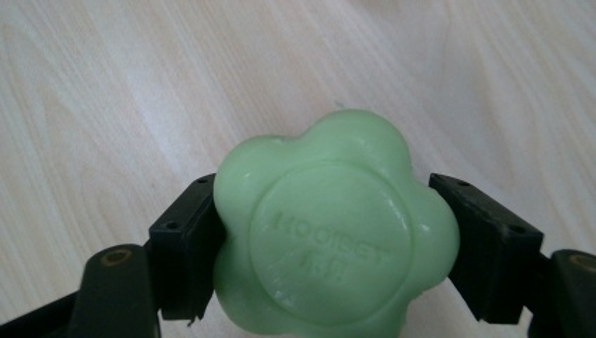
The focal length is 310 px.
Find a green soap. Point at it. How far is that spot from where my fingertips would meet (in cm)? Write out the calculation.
Where the fingertips would meet: pixel (321, 186), depth ~ 11.2 cm
Green soap: pixel (342, 242), depth ~ 6.7 cm
Forward = object depth - fingertip depth = 6.7 - 11.2 = -4.5 cm
Right of the fingertips ~ 0.1 cm
Down from the fingertips ~ 1.0 cm
Straight-line distance = sqrt(forward**2 + right**2 + down**2) = sqrt((-4.5)**2 + 0.1**2 + 1.0**2) = 4.6 cm
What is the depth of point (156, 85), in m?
0.146
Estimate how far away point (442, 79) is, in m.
0.141
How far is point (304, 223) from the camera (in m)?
0.068
